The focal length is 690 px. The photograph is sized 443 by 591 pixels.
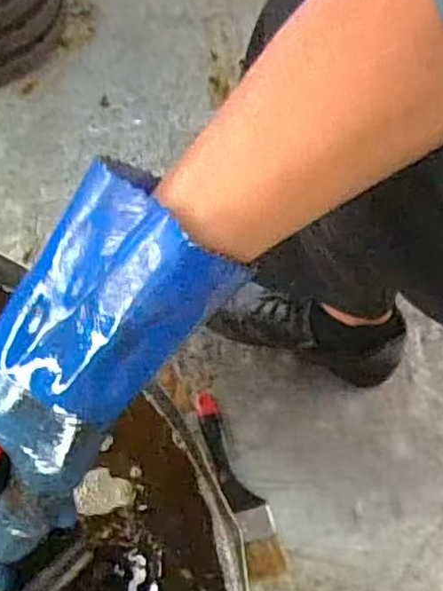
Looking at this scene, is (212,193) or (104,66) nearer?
(212,193)

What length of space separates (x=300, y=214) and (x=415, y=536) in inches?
21.83

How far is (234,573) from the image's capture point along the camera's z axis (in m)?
0.46

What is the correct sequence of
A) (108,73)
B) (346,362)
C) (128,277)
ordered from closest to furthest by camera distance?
(128,277), (346,362), (108,73)

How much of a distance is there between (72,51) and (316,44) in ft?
2.83

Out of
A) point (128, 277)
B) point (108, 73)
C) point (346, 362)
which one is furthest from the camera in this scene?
point (108, 73)

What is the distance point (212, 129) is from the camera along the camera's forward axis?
0.32m

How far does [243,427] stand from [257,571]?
0.16m

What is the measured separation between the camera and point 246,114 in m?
0.32

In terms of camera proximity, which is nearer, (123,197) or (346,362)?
(123,197)

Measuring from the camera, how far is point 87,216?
31.0cm

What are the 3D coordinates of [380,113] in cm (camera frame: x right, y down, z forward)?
(6.8, -7.9, 30.5)

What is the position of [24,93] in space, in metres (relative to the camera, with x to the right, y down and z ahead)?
(-0.299, -0.306, 1.026)

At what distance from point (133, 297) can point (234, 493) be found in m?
0.52

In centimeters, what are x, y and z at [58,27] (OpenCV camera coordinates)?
(-25.6, -41.8, 106.0)

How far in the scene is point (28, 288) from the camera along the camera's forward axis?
0.33m

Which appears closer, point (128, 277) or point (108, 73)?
point (128, 277)

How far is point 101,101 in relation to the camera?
3.354ft

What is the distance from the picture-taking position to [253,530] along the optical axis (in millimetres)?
743

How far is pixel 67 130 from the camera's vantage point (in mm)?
986

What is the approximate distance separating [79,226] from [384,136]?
0.473ft

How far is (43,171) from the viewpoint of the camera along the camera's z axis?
3.133ft

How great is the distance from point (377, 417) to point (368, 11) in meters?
0.60
